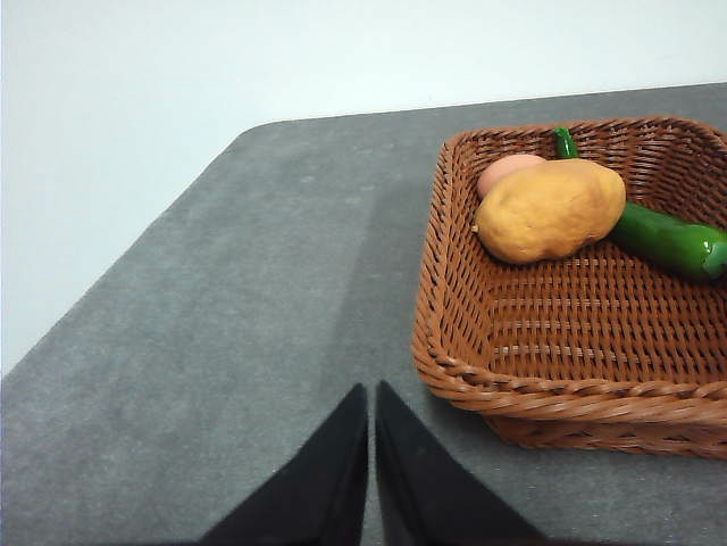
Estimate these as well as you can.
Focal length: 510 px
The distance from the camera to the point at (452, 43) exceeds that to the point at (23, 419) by 36.5 cm.
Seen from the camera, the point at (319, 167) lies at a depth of 58.0 cm.
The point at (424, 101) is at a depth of 70.0 cm.
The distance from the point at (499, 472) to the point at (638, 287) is 15.3 cm.
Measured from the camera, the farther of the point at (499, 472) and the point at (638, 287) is the point at (638, 287).
